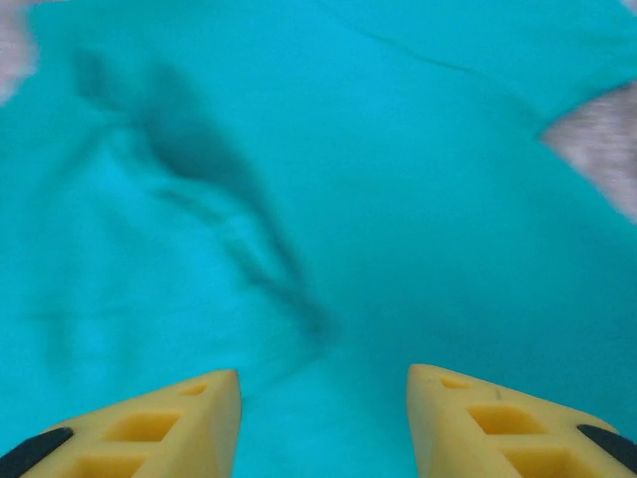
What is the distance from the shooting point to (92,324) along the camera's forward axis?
162mm

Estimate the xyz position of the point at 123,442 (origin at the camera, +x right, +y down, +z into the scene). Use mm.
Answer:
(-31, 32, 61)

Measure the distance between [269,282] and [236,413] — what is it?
0.251 ft

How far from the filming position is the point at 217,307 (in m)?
0.163

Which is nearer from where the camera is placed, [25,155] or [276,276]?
[276,276]

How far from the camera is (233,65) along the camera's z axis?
19.2 centimetres

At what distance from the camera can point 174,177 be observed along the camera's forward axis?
179 mm

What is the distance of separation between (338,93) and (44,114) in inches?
5.76

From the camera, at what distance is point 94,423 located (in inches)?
2.64

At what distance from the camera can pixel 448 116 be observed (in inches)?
7.07

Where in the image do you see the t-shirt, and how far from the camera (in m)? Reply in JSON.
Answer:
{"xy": [348, 149], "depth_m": 0.179}

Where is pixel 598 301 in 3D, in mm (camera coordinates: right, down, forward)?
(112, 25, 154)

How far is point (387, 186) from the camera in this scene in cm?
17.3

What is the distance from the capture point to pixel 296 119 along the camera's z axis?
0.603ft

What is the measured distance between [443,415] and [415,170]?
12.4 cm

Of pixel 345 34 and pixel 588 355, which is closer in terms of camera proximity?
pixel 588 355

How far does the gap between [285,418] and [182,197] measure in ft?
0.341

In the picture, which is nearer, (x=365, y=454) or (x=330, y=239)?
(x=365, y=454)
